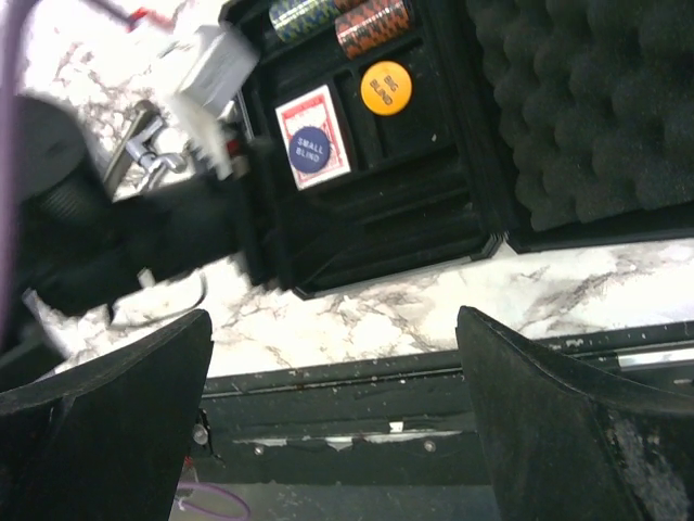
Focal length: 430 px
Determine whether the blue disc near (309, 145) is positioned to the right of the gripper in the frame. (yes/no)
Answer:
no
What's the approach distance from the fingertips to the blue disc near (309, 145) in cm?
Answer:
29.5 centimetres
